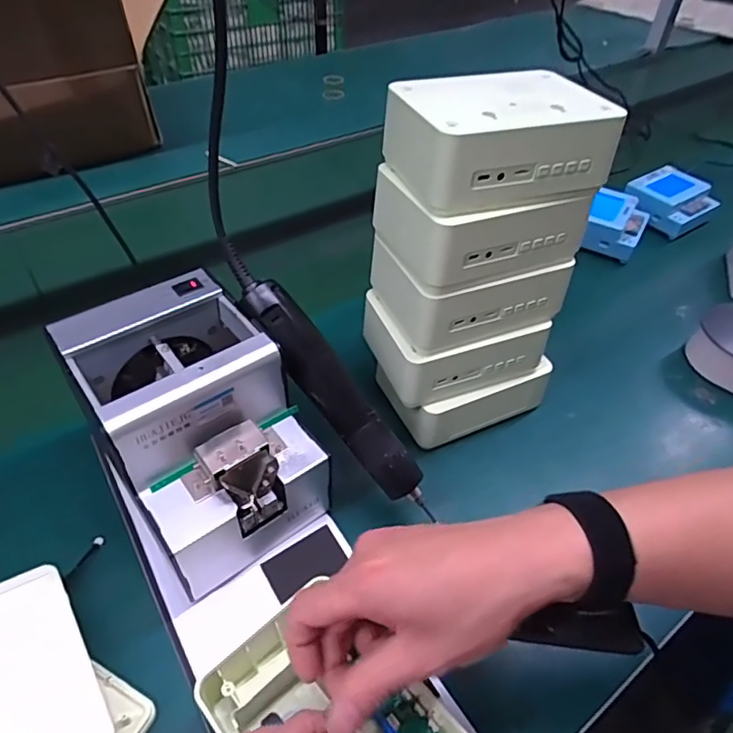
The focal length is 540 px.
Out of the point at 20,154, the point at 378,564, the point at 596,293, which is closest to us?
the point at 378,564

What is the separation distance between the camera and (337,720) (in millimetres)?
266

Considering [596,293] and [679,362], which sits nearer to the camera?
[679,362]

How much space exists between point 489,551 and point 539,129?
260 millimetres

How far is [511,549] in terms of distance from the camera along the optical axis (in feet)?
0.90

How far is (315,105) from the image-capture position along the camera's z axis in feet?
3.63

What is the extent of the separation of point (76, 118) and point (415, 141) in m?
0.68

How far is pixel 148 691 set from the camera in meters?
0.36

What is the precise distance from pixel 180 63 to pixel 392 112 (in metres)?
1.76

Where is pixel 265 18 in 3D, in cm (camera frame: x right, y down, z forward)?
(-33.0, -113.4, 177.4)

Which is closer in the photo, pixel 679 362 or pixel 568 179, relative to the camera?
pixel 568 179

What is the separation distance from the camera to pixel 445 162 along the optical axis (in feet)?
1.11

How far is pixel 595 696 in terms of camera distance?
36.5 cm

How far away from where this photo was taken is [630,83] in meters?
1.42

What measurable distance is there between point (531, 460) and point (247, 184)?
65.5 cm

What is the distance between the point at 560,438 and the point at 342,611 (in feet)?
1.05

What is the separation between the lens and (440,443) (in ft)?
1.62

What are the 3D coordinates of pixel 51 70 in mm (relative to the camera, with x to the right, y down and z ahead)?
(-466, -438, 805)

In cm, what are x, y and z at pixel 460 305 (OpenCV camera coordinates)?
(7.1, -4.6, 41.0)

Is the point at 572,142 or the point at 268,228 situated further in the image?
the point at 268,228

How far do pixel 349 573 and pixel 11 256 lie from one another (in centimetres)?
67.1

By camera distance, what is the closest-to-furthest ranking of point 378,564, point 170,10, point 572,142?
point 378,564, point 572,142, point 170,10

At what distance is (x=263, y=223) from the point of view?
2.980 ft
